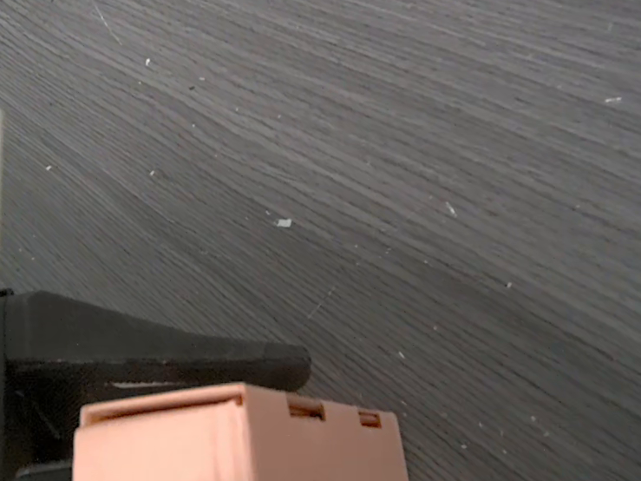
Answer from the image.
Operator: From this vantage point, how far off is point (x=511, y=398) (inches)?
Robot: Roughly 7.4 inches
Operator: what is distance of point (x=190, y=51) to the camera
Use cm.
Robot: Roughly 27.1 centimetres
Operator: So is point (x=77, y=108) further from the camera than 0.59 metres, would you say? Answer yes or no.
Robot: No
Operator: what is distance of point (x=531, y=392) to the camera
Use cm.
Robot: Roughly 18.6 centimetres
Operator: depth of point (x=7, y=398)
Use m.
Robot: Roughly 0.122 metres
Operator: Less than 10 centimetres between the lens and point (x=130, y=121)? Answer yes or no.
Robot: No
